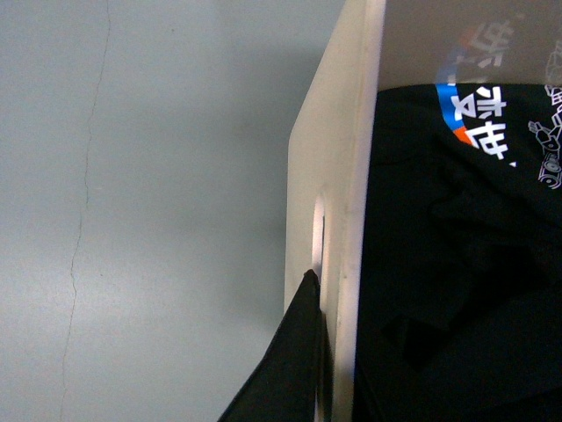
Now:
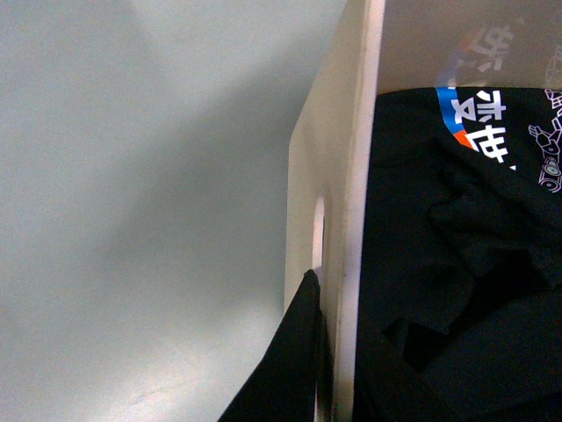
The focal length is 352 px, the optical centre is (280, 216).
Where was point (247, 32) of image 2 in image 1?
[245, 30]
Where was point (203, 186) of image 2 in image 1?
[201, 185]
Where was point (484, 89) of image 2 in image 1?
[484, 85]
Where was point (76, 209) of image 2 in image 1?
[74, 209]
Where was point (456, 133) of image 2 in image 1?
[456, 129]
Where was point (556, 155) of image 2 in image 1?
[556, 151]
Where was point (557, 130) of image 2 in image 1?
[557, 126]
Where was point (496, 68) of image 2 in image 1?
[496, 64]
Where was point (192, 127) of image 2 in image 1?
[190, 125]
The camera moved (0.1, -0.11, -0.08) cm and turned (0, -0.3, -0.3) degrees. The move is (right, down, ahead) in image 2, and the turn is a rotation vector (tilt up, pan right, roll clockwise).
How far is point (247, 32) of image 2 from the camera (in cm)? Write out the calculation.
Match in image 1: (245, 30)
Lens distortion: small
Without the rotation = (245, 30) rotated by (0, 0.3, 0.3) degrees = (248, 30)
Parallax in y = 30 - 32 = -2 px, too small to triangulate
Depth by eye ≈ 33.5 cm
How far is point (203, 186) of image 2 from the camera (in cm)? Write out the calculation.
Match in image 1: (201, 185)
Lens distortion: small
Without the rotation = (201, 185) rotated by (0, 0.3, 0.3) degrees = (203, 185)
Parallax in y = 185 - 186 = -1 px, too small to triangulate
Depth by eye ≈ 31.7 cm
